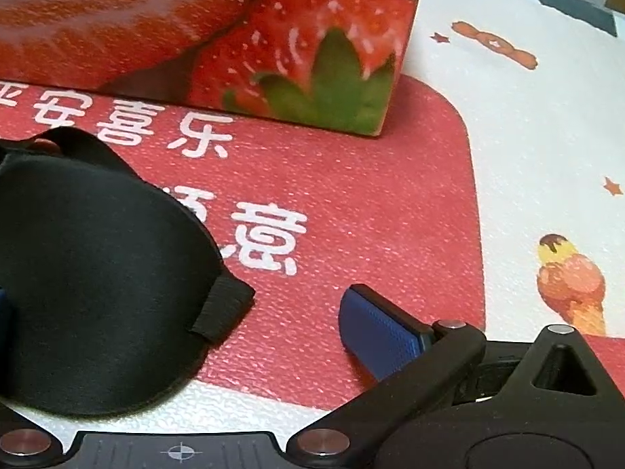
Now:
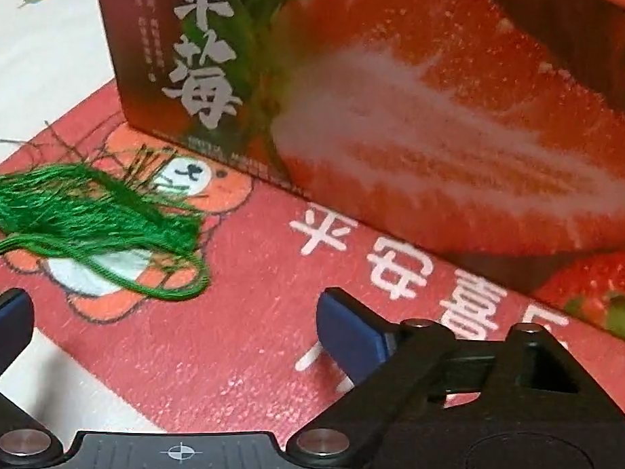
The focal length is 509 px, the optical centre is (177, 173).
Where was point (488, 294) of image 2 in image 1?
[145, 112]
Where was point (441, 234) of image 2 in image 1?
[86, 69]
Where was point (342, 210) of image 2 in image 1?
[14, 78]
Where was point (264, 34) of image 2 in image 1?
out of view
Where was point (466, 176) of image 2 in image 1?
[77, 7]
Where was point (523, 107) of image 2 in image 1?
out of view
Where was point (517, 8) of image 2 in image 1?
out of view
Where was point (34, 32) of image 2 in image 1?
out of view
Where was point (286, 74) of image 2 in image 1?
out of view
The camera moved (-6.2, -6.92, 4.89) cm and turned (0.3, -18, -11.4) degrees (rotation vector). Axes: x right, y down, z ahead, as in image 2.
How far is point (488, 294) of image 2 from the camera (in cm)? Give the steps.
Match in image 1: (145, 112)
Lens distortion: too large to triangulate
Depth ≈ 16.8 cm
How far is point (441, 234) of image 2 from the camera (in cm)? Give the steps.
Match in image 1: (86, 69)
Lens distortion: too large to triangulate
Depth ≈ 17.5 cm
